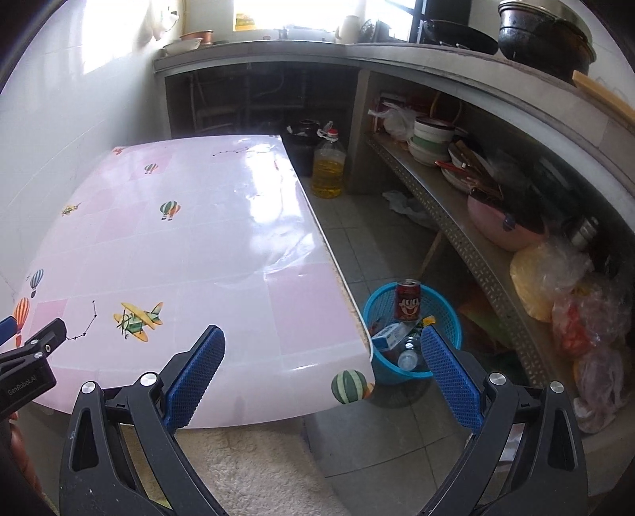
**Question:** Please determine how far apart the pink pot seen at [504, 222] and the red can seen at [408, 300] are. Use mm.
**Answer:** 271 mm.

**Question:** Give me the longest visible dimension of the red can. Use mm.
**Answer:** 99 mm.

